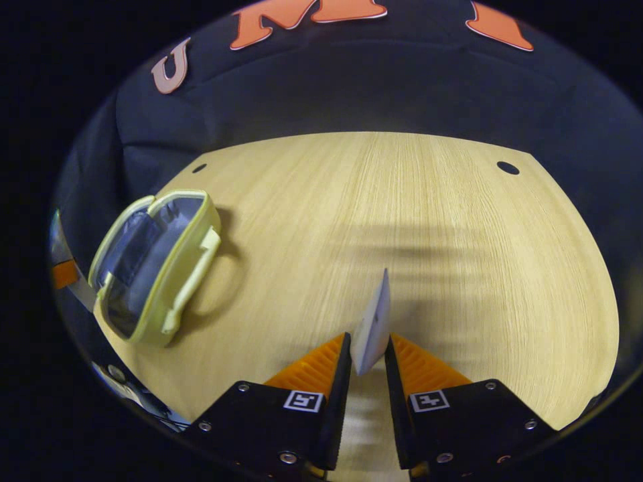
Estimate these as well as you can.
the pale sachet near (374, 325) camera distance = 11.2cm
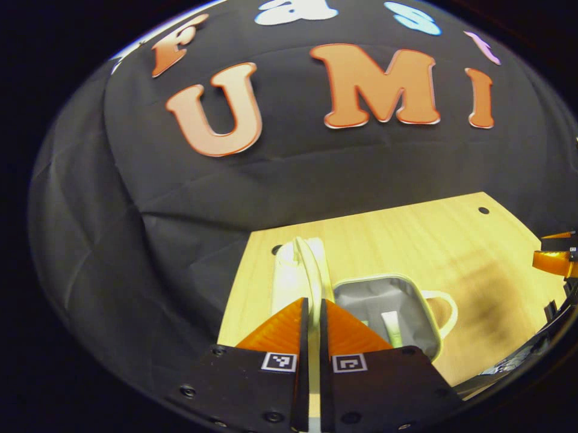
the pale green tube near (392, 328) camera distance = 33.3cm
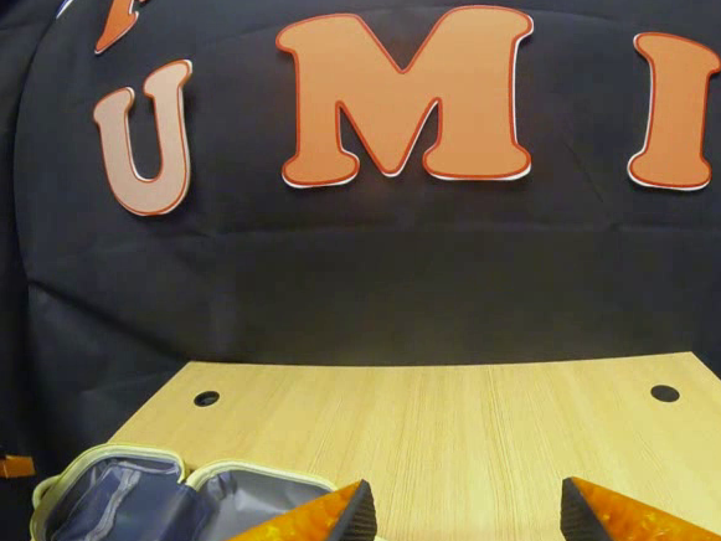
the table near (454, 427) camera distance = 54.1cm
